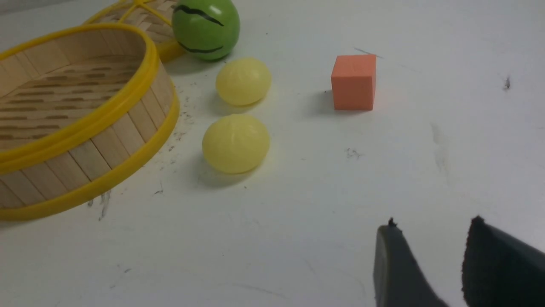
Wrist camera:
What distance separates the surface at (284, 39) from the camera? A rough figure will do.
Answer: 18 inches.
is the surface at (434, 69) more distant from the lens than the surface at (128, 96)
Write 1 for yes and 0 for no.
Answer: 1
Estimate the camera's range to the surface at (395, 171). A rough figure will do.
Answer: 11 inches.
Estimate how far from the lens the surface at (459, 136) is. A rough figure will do.
Answer: 12 inches.
If I'm looking through this camera, how far away is the surface at (259, 230)? A rough figure will do.
Answer: 11 inches.
Judging from the image, how far is the surface at (284, 39) from the surface at (434, 69)? A rough figure will do.
Answer: 7 inches.
What's the depth of the surface at (239, 163) in this frame? A rough figure will do.
Answer: 12 inches.
